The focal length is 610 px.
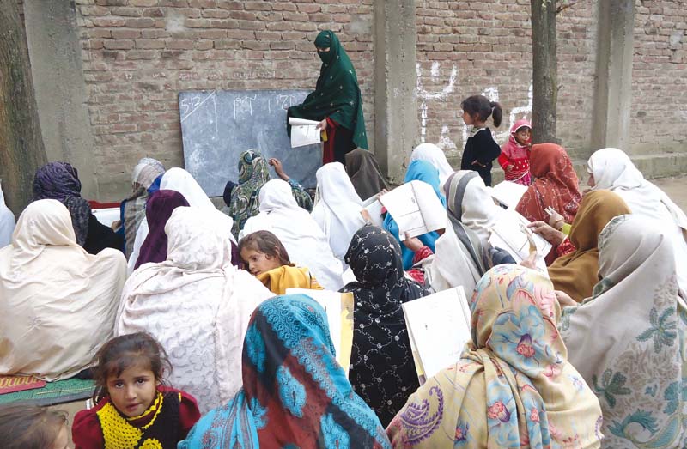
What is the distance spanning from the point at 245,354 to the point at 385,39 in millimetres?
6737

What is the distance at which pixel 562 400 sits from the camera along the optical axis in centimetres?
180

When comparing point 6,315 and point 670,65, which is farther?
point 670,65

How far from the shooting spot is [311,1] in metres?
7.45

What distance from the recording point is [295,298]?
1.76 metres

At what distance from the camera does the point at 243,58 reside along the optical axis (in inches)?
281

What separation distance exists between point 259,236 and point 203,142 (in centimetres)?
382

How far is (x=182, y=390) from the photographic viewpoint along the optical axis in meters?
2.59

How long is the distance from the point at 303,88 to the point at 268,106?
1.69ft

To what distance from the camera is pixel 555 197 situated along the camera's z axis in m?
4.46

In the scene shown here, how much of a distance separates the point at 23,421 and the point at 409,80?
7.27 metres

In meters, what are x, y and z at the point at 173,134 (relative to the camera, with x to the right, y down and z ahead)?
(-1.94, -1.03, 6.97)

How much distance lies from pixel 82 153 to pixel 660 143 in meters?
9.85

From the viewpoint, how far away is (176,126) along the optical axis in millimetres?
6965

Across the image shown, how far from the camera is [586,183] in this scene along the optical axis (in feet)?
33.0

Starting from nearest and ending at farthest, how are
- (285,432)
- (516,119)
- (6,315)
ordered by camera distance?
(285,432) < (6,315) < (516,119)

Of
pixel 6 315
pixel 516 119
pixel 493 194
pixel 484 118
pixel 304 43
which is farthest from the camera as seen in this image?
pixel 516 119

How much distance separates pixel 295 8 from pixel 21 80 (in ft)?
11.6

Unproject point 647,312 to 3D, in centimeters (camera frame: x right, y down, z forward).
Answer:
(111, 32, 225)

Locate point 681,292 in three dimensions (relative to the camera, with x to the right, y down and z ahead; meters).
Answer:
(1.46, 0.29, 2.65)

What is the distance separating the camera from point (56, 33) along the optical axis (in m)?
6.15

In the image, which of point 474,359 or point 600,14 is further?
point 600,14

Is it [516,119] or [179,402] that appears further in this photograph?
[516,119]
